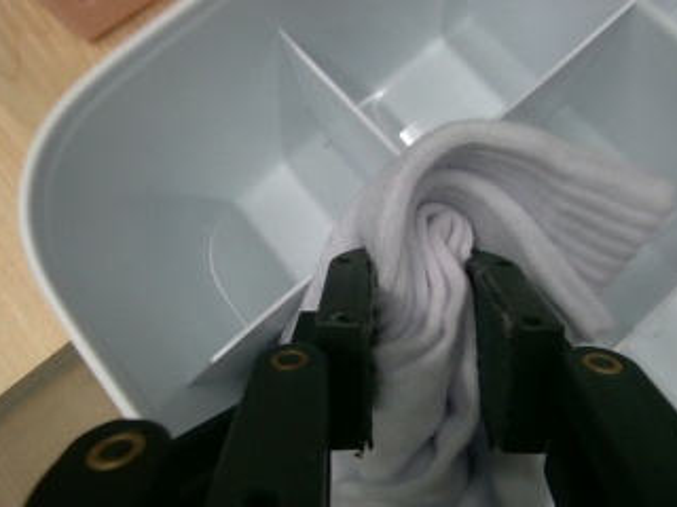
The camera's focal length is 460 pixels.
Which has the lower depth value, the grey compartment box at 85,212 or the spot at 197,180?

The grey compartment box at 85,212.

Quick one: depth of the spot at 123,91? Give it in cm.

11.3 cm.

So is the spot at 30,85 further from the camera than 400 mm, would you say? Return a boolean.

False

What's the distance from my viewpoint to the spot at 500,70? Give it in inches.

6.9 in.

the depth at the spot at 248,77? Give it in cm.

13.7 cm.

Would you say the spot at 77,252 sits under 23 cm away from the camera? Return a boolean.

True

